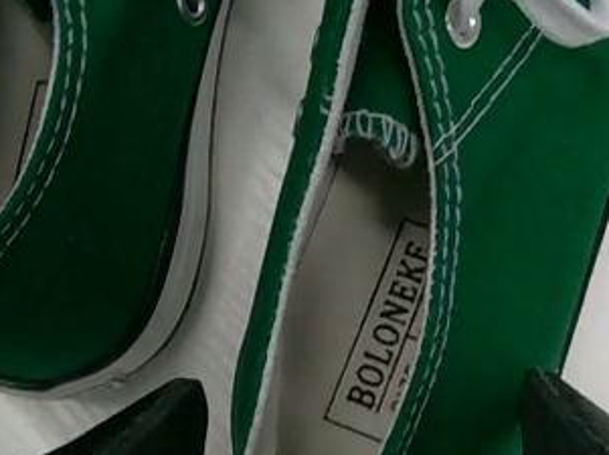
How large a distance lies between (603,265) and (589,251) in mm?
31

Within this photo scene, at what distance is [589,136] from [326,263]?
0.212ft

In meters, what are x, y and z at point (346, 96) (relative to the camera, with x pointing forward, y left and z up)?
(0.146, -0.008, 0.024)

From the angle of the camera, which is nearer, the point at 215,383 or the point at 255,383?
the point at 255,383

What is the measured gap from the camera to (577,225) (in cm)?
16.0

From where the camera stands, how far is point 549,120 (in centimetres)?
15.9

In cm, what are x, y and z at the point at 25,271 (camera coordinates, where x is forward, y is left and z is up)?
(14.9, 5.0, -0.8)

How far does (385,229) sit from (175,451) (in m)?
0.077

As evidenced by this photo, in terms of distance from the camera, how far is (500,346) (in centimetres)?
14.9

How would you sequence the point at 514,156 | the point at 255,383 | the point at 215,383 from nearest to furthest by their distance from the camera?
the point at 255,383, the point at 514,156, the point at 215,383

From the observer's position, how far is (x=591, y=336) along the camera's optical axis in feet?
0.611

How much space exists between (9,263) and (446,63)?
8.5 centimetres

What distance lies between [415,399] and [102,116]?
80mm

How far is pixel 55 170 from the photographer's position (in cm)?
15.1

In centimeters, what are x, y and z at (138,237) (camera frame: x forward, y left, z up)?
(17.3, 3.4, -0.2)

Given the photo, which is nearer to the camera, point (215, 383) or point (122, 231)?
point (122, 231)

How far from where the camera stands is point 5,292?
0.147m

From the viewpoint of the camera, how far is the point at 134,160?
168mm

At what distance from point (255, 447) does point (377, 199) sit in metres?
0.079

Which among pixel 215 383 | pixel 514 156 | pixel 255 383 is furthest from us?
pixel 215 383

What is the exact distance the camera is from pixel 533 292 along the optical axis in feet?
0.505

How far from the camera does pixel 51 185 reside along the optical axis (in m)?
0.151

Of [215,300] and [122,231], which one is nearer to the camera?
[122,231]
